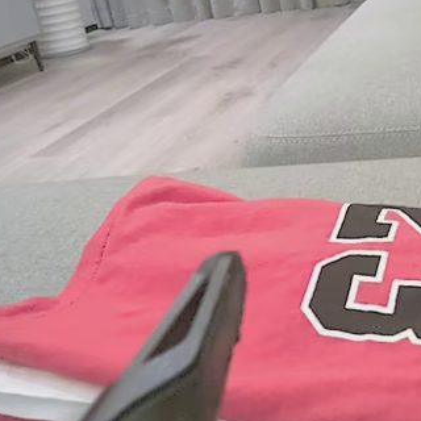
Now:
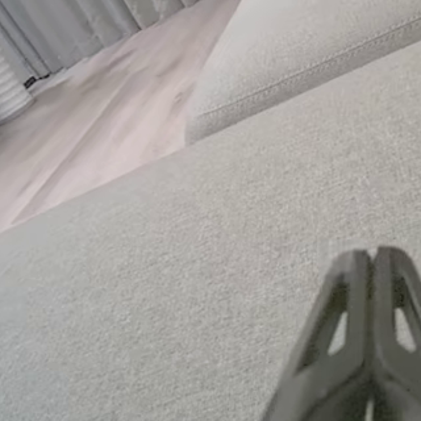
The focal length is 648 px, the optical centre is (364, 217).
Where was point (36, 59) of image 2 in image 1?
[105, 10]
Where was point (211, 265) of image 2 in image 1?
hidden
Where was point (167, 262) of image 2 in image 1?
hidden
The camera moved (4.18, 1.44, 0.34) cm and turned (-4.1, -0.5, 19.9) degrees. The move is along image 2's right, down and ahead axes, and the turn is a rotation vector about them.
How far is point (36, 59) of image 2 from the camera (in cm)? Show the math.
Match in image 1: (105, 10)
Lens distortion: small
With the camera's turn undone = (105, 10) rotated by (4.1, 0.5, -19.9) degrees = (42, 62)
Parallax in x = 42 - 36 = 6 px, too small to triangulate
Depth by eye: about 392.8 cm
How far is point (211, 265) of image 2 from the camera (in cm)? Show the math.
Match in image 1: hidden, so can't triangulate
Depth by eye: about 30.4 cm
